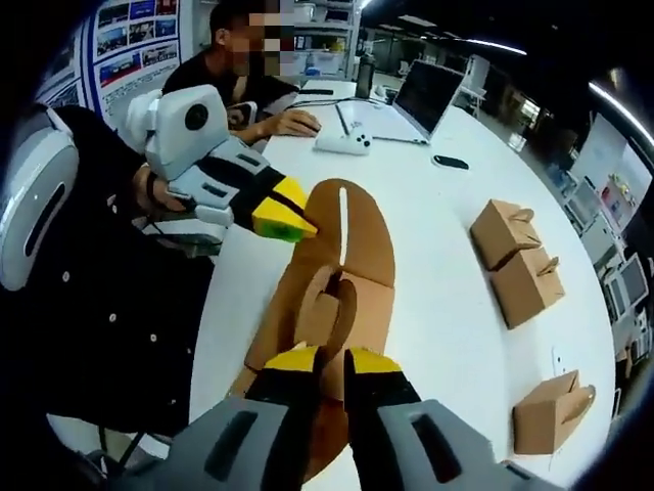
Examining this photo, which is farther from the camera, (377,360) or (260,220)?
(260,220)

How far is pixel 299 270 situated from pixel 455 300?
228 mm

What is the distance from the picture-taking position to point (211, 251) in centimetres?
48.0

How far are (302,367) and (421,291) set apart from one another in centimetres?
23.3

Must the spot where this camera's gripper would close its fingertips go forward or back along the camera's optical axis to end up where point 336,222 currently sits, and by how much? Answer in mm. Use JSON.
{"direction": "forward", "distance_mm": 26}

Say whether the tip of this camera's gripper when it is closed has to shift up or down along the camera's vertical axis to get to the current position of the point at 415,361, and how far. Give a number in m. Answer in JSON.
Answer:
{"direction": "down", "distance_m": 0.079}

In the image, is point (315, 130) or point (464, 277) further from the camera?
point (315, 130)

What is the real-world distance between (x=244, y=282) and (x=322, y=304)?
143 millimetres

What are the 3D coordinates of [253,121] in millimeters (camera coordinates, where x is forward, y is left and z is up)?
(1015, 443, 712)

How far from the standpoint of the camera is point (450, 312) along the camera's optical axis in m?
0.255

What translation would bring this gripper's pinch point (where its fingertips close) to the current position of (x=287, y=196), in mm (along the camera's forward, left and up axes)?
(33, 46, 94)

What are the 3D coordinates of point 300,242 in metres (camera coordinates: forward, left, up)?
(0.174, 0.025, 0.003)

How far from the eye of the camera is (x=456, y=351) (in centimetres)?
22.1

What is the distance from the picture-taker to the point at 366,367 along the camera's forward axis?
86mm

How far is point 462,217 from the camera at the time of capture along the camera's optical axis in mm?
375

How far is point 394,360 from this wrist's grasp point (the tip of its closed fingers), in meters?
0.130

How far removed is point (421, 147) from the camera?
21.38 inches

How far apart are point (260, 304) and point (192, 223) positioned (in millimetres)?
391

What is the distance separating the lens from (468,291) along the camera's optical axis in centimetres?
27.6

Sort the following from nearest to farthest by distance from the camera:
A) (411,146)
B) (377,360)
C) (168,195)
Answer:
(377,360), (168,195), (411,146)

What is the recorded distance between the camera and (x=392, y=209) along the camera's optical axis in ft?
1.197

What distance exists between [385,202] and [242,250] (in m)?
0.254

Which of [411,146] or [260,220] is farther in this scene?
[411,146]

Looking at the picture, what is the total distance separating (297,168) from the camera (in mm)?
418

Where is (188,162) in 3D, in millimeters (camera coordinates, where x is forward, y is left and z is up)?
(144, 122, 72)

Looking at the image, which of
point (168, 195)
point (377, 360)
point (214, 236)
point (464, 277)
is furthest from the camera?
point (214, 236)

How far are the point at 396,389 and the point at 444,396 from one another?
0.673ft
